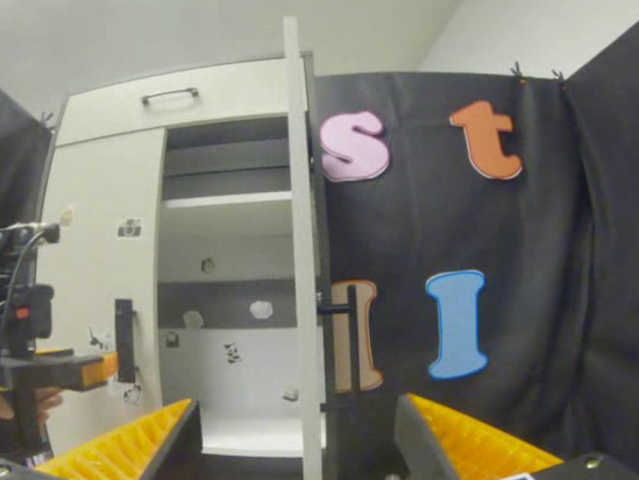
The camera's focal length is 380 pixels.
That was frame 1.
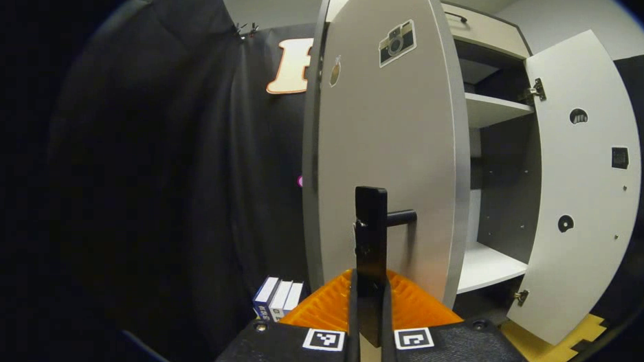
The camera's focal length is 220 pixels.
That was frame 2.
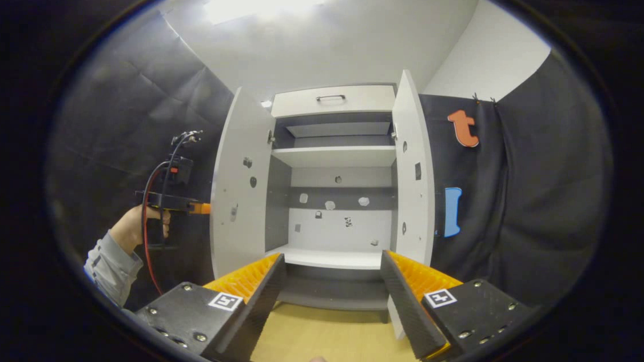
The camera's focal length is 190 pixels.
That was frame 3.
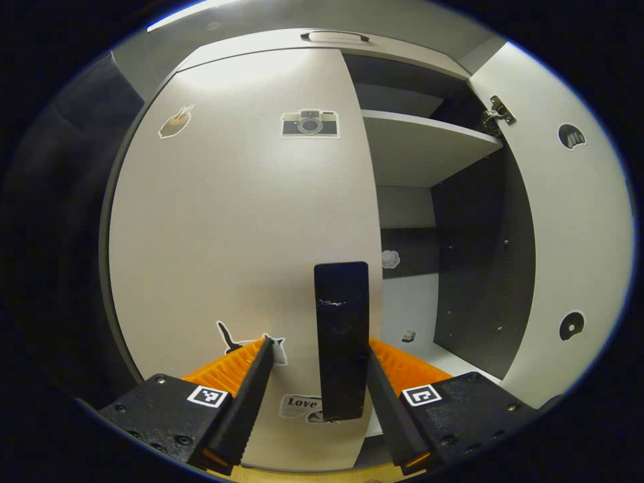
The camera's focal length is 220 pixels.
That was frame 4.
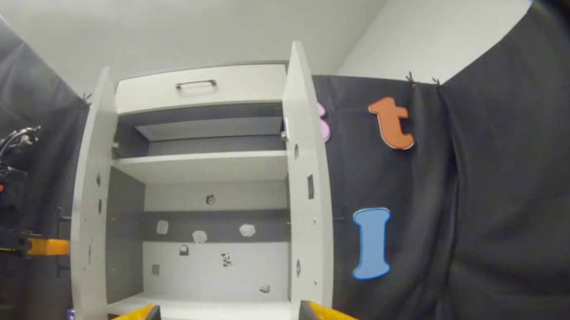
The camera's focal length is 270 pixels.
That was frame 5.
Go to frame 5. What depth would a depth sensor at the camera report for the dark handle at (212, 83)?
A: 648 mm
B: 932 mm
A
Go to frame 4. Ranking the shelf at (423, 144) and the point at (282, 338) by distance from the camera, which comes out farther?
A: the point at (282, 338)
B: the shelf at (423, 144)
B
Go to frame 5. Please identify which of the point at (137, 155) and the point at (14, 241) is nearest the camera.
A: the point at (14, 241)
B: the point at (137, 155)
A
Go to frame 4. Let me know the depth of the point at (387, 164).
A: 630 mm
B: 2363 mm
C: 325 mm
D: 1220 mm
C
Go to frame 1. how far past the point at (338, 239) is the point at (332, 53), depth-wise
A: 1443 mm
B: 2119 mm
A
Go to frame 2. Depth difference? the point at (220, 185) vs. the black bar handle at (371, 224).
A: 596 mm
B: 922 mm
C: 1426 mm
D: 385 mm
A
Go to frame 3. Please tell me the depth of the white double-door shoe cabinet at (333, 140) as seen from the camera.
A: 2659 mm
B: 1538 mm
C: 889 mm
C
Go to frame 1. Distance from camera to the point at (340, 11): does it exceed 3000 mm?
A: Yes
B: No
B
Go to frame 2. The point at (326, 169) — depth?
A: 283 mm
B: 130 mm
A
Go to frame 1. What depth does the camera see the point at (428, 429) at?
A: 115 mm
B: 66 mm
A
